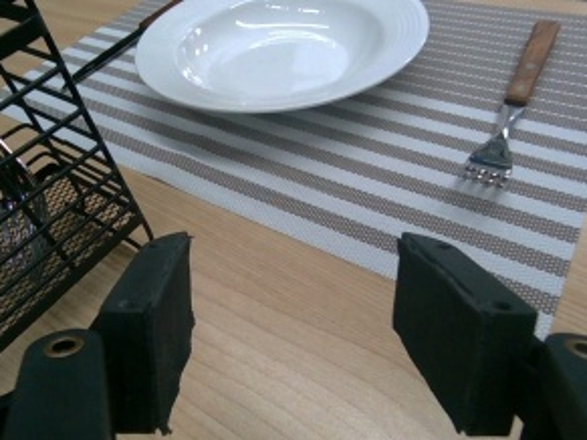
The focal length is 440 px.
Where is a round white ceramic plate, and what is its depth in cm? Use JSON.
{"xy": [237, 55], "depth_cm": 35.9}
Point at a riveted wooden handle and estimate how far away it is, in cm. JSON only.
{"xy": [539, 45], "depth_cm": 30.0}
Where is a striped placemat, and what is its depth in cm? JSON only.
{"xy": [337, 172], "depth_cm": 26.4}
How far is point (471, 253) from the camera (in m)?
0.21
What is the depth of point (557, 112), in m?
0.27
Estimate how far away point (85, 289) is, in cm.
23.5
